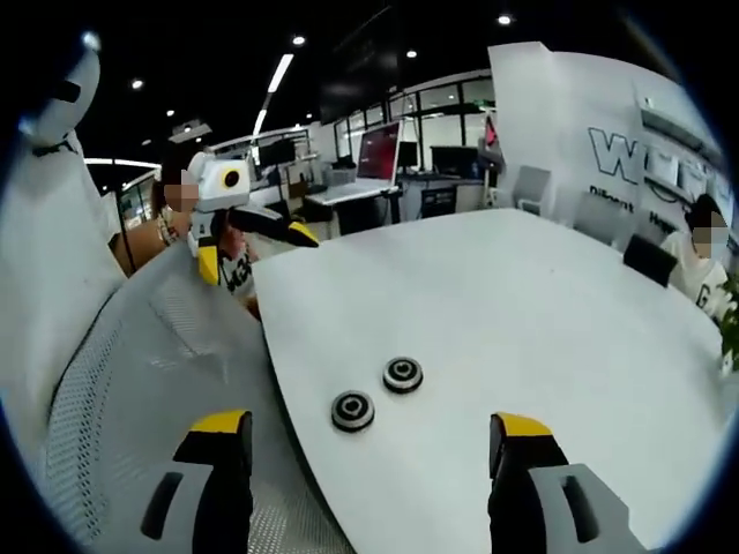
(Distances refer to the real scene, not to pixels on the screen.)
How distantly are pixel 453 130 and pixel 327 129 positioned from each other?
304.6cm

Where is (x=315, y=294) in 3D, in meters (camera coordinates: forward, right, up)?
(0.435, -0.102, -0.001)

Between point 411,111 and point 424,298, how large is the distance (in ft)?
14.443

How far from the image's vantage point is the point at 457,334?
321 millimetres

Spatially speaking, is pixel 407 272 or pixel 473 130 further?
pixel 473 130

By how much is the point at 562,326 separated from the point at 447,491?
1.025 ft

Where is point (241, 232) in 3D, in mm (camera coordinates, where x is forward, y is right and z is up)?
(304, -184, 88)

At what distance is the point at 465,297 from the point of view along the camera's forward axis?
0.397 metres

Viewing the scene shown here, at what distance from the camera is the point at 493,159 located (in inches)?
78.29

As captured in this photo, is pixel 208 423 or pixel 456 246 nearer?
pixel 208 423

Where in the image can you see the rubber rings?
[337, 412]

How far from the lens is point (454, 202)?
7.318 feet

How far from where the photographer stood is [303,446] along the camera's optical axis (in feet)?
0.650

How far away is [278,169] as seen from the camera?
3.332 meters

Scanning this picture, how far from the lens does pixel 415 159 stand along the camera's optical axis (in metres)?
2.642

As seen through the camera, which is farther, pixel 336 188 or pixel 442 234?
pixel 336 188

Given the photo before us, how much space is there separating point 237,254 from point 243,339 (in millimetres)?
124

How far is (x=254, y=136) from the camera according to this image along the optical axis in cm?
407.9
